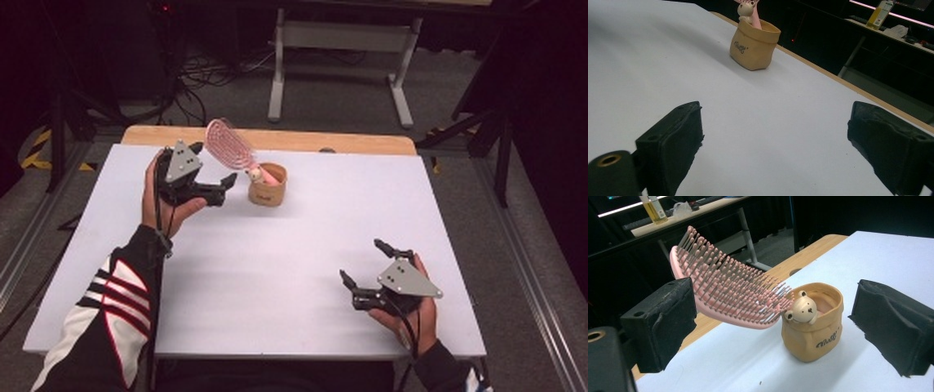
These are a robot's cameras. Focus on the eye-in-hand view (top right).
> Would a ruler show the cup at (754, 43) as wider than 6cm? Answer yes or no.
Yes
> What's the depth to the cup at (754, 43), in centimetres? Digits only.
30.0
